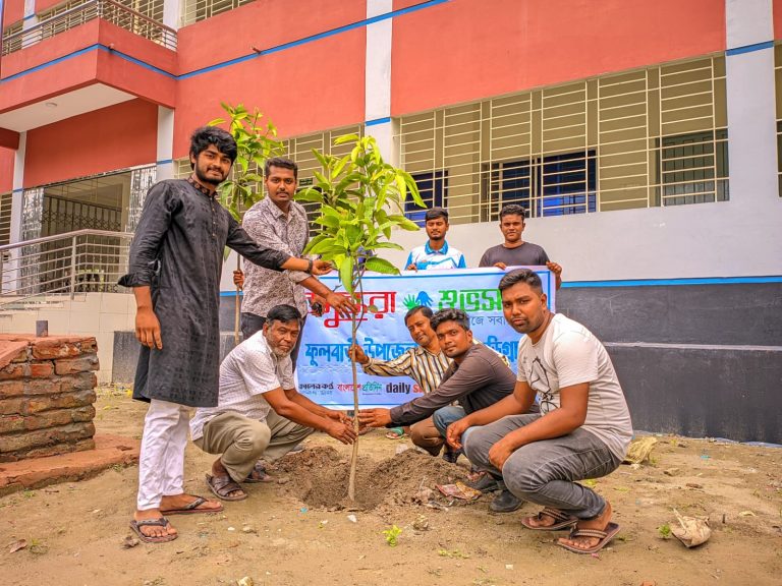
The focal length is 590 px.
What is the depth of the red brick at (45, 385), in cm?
371.3
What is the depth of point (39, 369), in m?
3.695
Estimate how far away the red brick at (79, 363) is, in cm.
388.7
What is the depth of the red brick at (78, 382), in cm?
390.8
